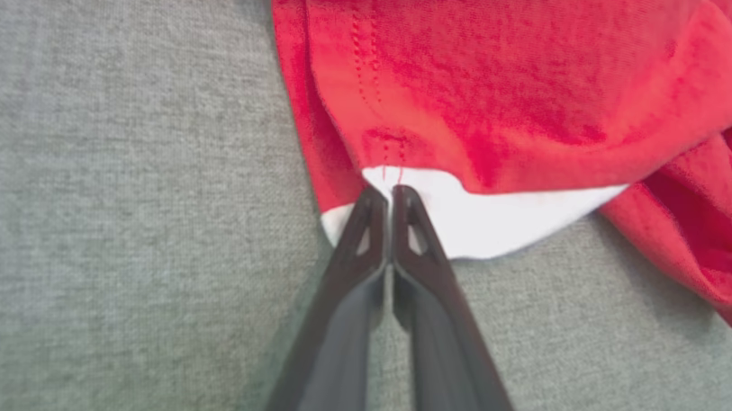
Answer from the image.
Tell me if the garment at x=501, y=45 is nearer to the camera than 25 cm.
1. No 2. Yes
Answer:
2
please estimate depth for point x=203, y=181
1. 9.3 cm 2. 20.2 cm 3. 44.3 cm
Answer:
1
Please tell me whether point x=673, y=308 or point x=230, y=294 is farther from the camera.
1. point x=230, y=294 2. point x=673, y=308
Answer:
2
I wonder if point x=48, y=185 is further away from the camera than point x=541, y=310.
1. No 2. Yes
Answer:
1
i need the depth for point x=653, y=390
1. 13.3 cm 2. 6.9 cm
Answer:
1
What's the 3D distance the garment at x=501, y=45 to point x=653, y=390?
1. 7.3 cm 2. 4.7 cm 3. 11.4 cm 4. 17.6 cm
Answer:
3
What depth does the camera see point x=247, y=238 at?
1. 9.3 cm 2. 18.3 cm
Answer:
1
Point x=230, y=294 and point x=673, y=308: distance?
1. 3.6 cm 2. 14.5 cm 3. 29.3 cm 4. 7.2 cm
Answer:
2
